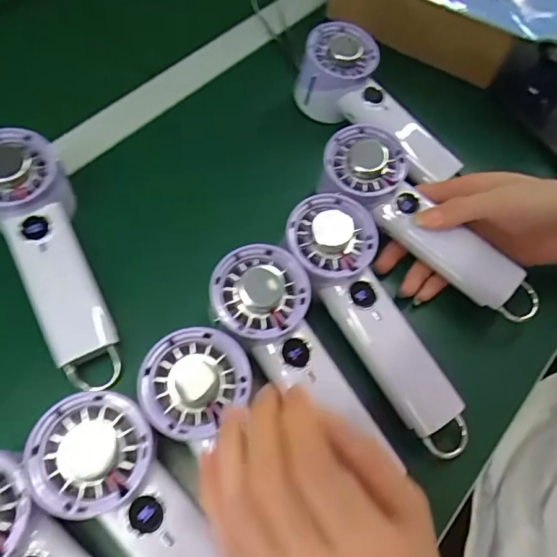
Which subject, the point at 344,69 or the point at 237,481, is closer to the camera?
the point at 237,481

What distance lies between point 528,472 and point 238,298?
296 mm

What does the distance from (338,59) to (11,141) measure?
0.275m

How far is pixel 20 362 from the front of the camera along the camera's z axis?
40.9cm

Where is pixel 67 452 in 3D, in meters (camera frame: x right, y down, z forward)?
(-0.114, 0.094, 0.255)

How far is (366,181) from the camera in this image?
360 millimetres

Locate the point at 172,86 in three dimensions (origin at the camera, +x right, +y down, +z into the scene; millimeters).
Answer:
(-120, -218, 535)

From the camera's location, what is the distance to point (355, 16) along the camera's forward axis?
1.940ft

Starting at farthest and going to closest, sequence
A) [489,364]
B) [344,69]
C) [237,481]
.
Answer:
[344,69], [489,364], [237,481]

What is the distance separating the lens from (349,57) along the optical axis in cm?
41.7

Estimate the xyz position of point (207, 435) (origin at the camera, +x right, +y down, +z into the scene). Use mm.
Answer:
(-40, 88, 265)

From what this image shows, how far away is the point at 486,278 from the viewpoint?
35.2 centimetres

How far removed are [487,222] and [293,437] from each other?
0.771 ft

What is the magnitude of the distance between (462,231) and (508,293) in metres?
0.057

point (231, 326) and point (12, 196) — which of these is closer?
point (231, 326)

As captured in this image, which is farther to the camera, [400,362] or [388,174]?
[388,174]

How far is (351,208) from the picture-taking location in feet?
1.110

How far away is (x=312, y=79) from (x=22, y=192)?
0.260 metres

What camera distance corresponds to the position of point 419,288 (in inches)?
14.47

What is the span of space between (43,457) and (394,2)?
65.8cm

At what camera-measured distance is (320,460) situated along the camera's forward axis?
0.639 feet

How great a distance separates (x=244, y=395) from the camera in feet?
0.903

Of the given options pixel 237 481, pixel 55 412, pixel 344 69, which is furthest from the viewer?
pixel 344 69
